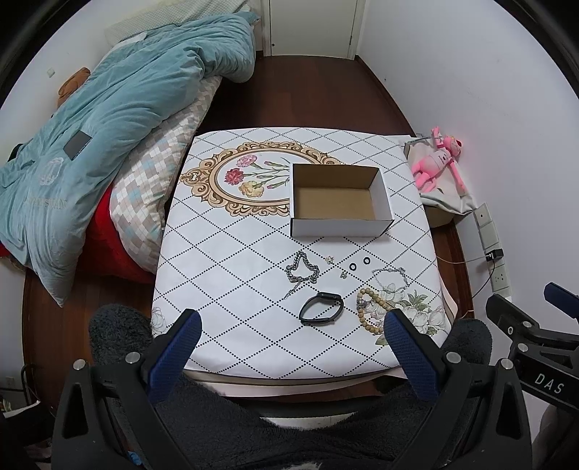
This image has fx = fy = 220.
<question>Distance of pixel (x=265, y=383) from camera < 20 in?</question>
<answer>Yes</answer>
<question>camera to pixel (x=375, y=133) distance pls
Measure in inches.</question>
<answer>Pixel (x=375, y=133) lies at roughly 45.4 in from the camera.</answer>
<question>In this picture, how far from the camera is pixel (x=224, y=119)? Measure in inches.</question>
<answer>Pixel (x=224, y=119) is at a depth of 45.8 in.</answer>
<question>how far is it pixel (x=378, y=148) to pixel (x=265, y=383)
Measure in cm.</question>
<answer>Pixel (x=378, y=148) and pixel (x=265, y=383) sit about 57.9 cm from each other.</answer>
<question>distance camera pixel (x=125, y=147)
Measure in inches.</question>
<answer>From where the picture was taken, pixel (x=125, y=147) is about 14.9 in away.</answer>
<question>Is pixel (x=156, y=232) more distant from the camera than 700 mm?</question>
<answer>No</answer>
